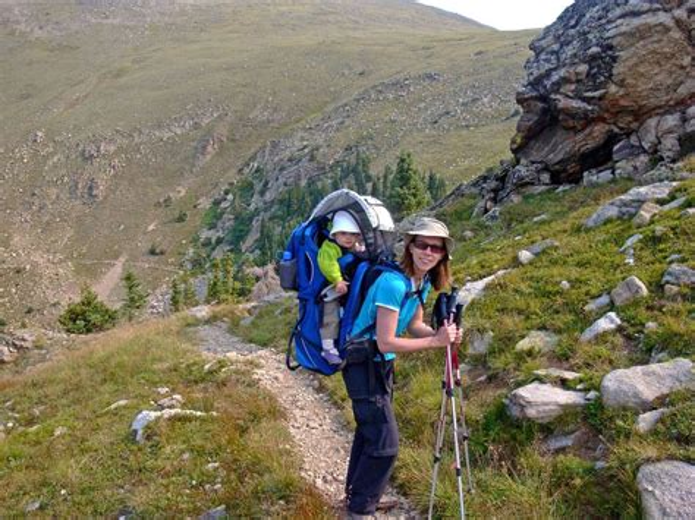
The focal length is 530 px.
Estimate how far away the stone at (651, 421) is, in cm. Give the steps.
Opposite edges: (635, 423), (668, 411)
Real span ≈ 37.9 cm
Span in pixels = √((668 − 635)² + (423 − 411)²) = 35 px
Depth = focal length × real span ÷ span in pixels = 530 × 37.9 ÷ 35 = 573.9 cm
